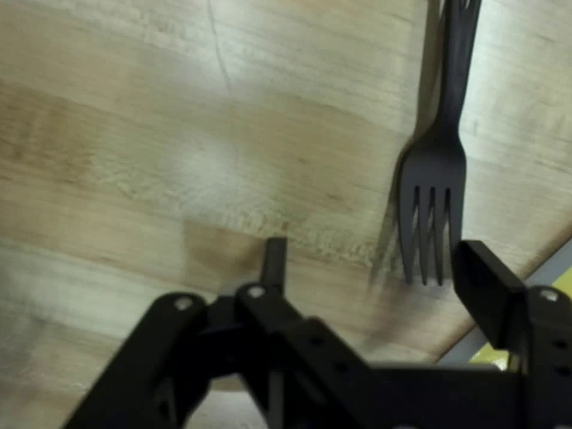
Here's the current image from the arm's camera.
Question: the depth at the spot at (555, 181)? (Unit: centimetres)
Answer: approximately 16.6 centimetres

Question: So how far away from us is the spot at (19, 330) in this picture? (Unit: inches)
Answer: approximately 6.3 inches

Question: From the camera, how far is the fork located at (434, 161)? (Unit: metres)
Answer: approximately 0.158 metres

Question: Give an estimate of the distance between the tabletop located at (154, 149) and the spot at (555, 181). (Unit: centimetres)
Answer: approximately 15.0 centimetres

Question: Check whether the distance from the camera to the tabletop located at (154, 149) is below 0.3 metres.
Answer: yep

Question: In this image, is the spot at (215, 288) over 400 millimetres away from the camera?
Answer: nope

